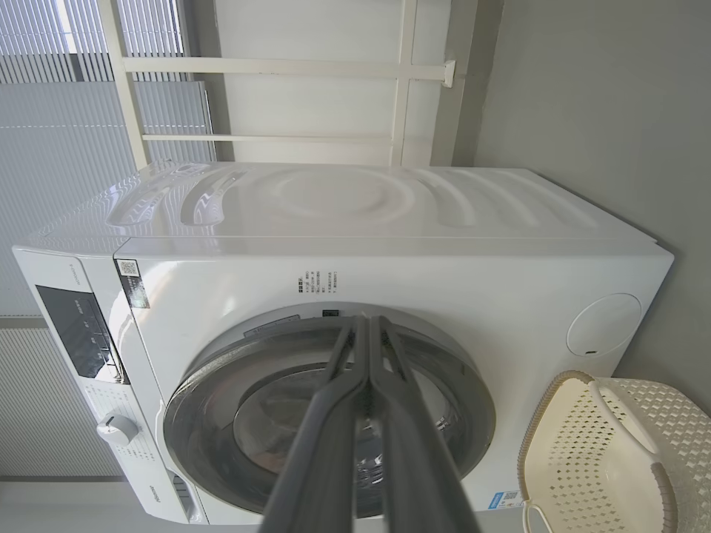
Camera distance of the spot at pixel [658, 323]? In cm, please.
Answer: 47.8 cm.
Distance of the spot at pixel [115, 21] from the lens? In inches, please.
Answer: 34.7 in.
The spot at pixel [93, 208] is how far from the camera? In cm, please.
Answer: 47.6 cm.
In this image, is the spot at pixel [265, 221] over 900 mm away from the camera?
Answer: No.
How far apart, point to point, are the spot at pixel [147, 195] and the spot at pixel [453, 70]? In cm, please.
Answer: 91.4 cm.
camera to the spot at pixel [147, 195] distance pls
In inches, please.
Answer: 20.5 in.
